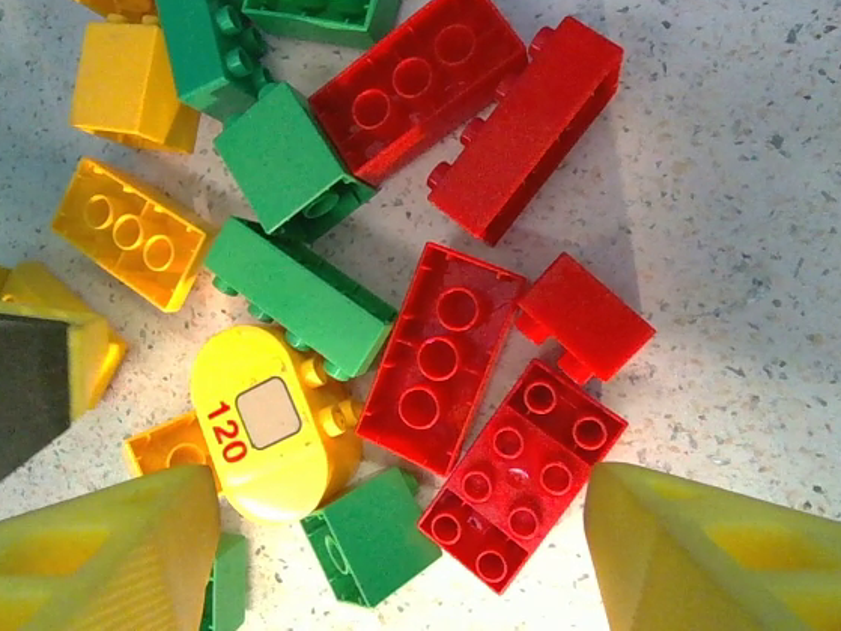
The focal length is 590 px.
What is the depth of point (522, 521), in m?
0.169
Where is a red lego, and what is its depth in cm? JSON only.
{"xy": [527, 473], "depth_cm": 16.8}
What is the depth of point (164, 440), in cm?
20.7
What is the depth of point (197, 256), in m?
0.203
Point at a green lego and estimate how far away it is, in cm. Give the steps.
Pixel: (376, 535)
Endpoints: (350, 488), (399, 586)
Apparent span = √((399 − 350)² + (586 − 488)²) = 110 px
True span ≈ 3.2 cm
Depth = focal length × true span ÷ apparent span = 590 × 3.2 ÷ 110 = 17.2 cm
